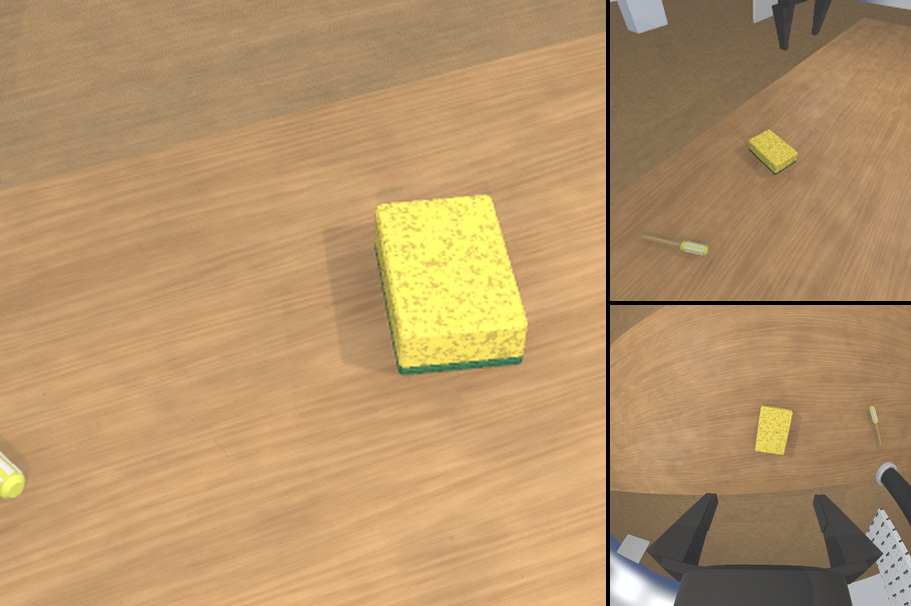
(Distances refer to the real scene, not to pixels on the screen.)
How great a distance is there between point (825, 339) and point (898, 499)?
467mm

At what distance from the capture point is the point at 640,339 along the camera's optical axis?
0.274 metres

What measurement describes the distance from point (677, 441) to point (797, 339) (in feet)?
1.407

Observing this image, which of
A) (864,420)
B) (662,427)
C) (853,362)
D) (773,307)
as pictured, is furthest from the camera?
(662,427)

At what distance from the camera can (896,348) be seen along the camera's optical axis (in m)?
0.246

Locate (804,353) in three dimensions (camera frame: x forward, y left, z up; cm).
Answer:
(29.9, -10.2, 23.6)

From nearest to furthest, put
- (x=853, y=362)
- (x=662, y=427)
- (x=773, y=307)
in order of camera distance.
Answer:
(x=773, y=307), (x=853, y=362), (x=662, y=427)

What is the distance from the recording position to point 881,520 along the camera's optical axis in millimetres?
1237

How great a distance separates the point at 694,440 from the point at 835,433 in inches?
15.50

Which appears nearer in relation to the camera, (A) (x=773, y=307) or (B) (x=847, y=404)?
(A) (x=773, y=307)

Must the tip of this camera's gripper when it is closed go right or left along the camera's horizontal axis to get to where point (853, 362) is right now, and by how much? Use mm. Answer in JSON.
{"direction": "right", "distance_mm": 225}

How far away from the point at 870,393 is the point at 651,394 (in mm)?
616

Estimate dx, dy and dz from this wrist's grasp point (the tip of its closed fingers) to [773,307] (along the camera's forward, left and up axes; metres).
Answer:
(0.134, -0.025, 0.379)

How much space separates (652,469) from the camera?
1.575 feet

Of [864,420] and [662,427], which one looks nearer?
[864,420]

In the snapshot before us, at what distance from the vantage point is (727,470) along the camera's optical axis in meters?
0.457

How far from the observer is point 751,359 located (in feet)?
1.034

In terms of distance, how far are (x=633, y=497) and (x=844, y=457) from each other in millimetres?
2237

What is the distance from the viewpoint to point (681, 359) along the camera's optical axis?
314 mm

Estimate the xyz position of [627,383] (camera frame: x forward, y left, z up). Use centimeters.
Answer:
(33.8, 43.2, 23.2)

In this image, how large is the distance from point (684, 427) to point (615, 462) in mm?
461

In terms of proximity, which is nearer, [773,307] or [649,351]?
[773,307]

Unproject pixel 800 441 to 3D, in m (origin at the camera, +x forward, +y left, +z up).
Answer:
(0.402, -0.107, 0.036)

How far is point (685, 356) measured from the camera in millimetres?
311

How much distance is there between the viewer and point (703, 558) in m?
2.009

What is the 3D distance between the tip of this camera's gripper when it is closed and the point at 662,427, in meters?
0.435
